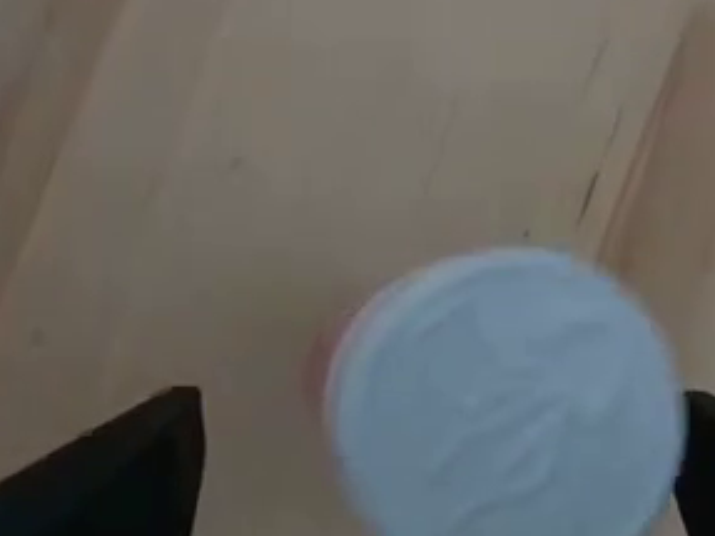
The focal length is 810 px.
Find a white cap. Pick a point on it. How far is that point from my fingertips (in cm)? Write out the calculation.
Where the fingertips would meet: pixel (451, 435), depth ≈ 11.0 cm
White cap: pixel (506, 412), depth ≈ 9.0 cm
Forward = object depth − fingertip depth = 9.0 − 11.0 = -2.0 cm
Right of the fingertips ≈ 0.4 cm
Down from the fingertips ≈ -0.6 cm
Total distance = √(forward² + right² + down²) = √((-2.0)² + 0.4² + (-0.6)²) = 2.1 cm
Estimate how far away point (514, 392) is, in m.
0.090
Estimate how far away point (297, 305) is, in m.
0.160
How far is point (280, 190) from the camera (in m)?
0.161
